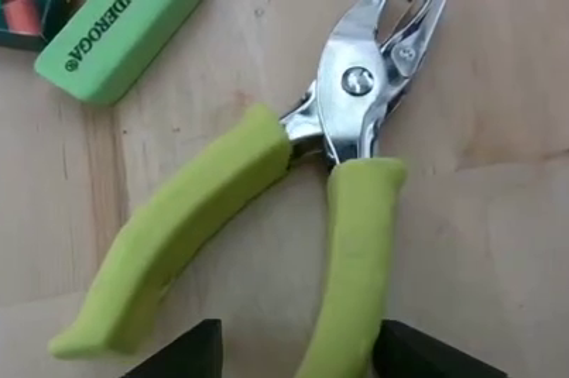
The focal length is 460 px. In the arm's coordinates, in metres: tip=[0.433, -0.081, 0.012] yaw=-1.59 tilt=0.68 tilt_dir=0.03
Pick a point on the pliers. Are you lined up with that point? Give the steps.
Pliers: at (329, 127)
Going straight down, the gripper lands at: (301, 337)
Offset right in the picture ≈ 0.008 m
Offset up in the picture ≈ 0.049 m
Picture right, in the arm's axes = (cos(yaw), sin(yaw)) = (cos(-1.59), sin(-1.59)) = (-0.019, -1.000)
Picture up, in the arm's axes = (-sin(yaw), cos(yaw)) = (1.000, -0.019)
Move = offset right × picture right + offset up × picture up = 0.008 × (-0.019, -1.000) + 0.049 × (1.000, -0.019) = (0.049, -0.009) m
Goal = tip + move = (0.433, -0.081) + (0.049, -0.009) = (0.482, -0.090) m
Distance to move = √(0.049² + (-0.009)²) = 0.050 m
Lined up (within 0.02 m)? 0.050 ≥ 0.02, so no
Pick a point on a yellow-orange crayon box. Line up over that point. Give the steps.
Yellow-orange crayon box: at (16, 23)
Going straight down, the gripper lands at: (301, 337)
Offset right in the picture ≈ -0.076 m
Offset up in the picture ≈ 0.086 m
Picture right, in the arm's axes = (cos(yaw), sin(yaw)) = (cos(-1.59), sin(-1.59)) = (-0.019, -1.000)
Picture up, in the arm's axes = (-sin(yaw), cos(yaw)) = (1.000, -0.019)
Move = offset right × picture right + offset up × picture up = -0.076 × (-0.019, -1.000) + 0.086 × (1.000, -0.019) = (0.087, 0.074) m
Goal = tip + move = (0.433, -0.081) + (0.087, 0.074) = (0.520, -0.007) m
Distance to move = √(0.087² + 0.074²) = 0.114 m
Lined up before the move (within 0.02 m)? 0.114 ≥ 0.02, so no
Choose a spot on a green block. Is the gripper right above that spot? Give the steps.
Green block: at (100, 54)
Going straight down, the gripper lands at: (301, 337)
Offset right in the picture ≈ -0.050 m
Offset up in the picture ≈ 0.072 m
Picture right, in the arm's axes = (cos(yaw), sin(yaw)) = (cos(-1.59), sin(-1.59)) = (-0.019, -1.000)
Picture up, in the arm's axes = (-sin(yaw), cos(yaw)) = (1.000, -0.019)
Move = offset right × picture right + offset up × picture up = -0.050 × (-0.019, -1.000) + 0.072 × (1.000, -0.019) = (0.073, 0.049) m
Goal = tip + move = (0.433, -0.081) + (0.073, 0.049) = (0.506, -0.032) m
Distance to move = √(0.073² + 0.049²) = 0.088 m
Lined up (within 0.02 m)? 0.088 ≥ 0.02, so no
